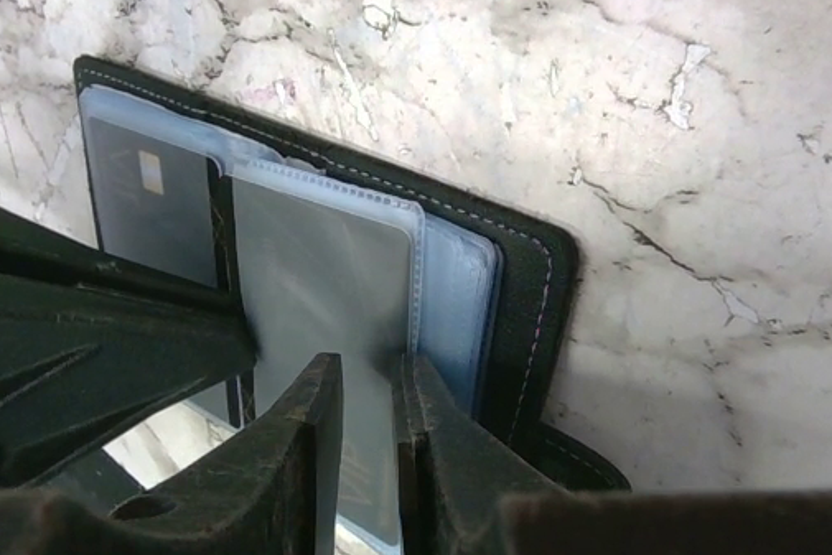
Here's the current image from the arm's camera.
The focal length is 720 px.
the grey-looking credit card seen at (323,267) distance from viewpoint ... 15.9 centimetres
